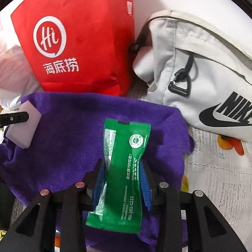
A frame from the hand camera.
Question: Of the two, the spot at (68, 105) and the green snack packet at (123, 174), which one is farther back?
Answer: spot at (68, 105)

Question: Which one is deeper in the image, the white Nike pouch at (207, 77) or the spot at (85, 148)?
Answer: spot at (85, 148)

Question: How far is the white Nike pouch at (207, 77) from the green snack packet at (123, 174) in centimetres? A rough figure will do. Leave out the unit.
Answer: 16

